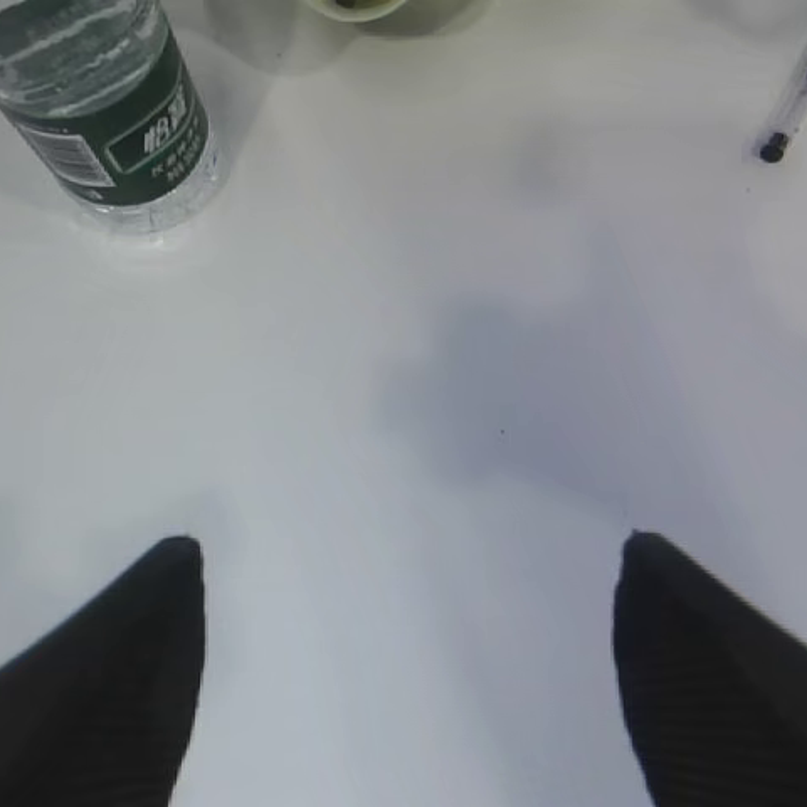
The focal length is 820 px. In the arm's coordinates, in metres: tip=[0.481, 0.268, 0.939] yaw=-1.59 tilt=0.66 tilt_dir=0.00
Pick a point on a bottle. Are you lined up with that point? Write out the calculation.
Bottle: pixel (86, 76)
Spot straight below the gripper: (406, 613)
Offset right in the picture ≈ -0.090 m
Offset up in the picture ≈ 0.140 m
Picture right, in the arm's axes = (cos(yaw), sin(yaw)) = (cos(-1.59), sin(-1.59)) = (-0.019, -1.000)
Picture up, in the arm's axes = (-sin(yaw), cos(yaw)) = (1.000, -0.019)
Move = offset right × picture right + offset up × picture up = -0.090 × (-0.019, -1.000) + 0.140 × (1.000, -0.019) = (0.142, 0.087) m
Goal = tip + move = (0.481, 0.268) + (0.142, 0.087) = (0.623, 0.355) m
Length of the move = √(0.142² + 0.087²) = 0.167 m
Lined up (within 0.02 m)? 0.167 ≥ 0.02, so no
